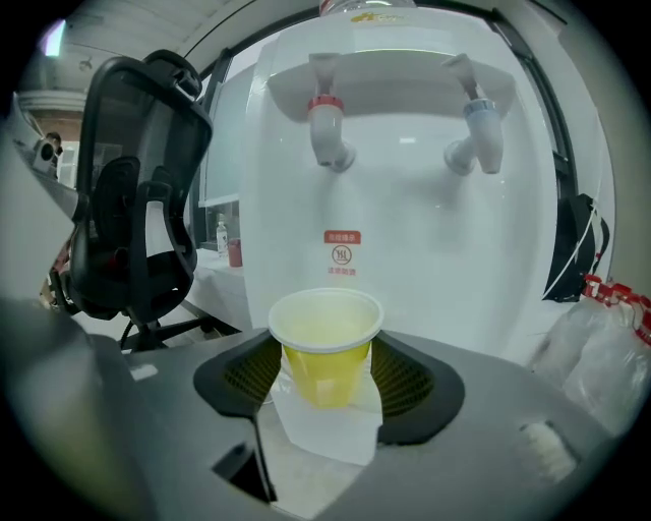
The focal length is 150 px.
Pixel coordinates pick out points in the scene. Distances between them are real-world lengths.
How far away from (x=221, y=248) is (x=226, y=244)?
4.0 cm

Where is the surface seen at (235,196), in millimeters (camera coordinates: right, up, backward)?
(-617, 421, -920)

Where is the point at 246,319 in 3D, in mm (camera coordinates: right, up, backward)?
(-366, -276, -637)

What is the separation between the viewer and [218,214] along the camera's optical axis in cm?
107.3

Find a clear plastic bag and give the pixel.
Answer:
(600, 356)

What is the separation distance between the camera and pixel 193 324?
28.11 inches

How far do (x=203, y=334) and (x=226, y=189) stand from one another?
986mm

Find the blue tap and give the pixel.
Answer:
(476, 135)

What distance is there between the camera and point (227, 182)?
928 millimetres

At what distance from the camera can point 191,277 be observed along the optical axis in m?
0.436

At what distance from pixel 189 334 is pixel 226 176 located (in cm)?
110.8

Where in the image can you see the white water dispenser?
(407, 219)

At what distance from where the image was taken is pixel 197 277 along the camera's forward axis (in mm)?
707

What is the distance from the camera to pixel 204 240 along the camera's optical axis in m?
1.119

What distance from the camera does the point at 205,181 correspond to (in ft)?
3.321

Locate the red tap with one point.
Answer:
(328,131)

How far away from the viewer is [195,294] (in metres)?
0.757

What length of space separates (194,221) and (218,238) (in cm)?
57.4
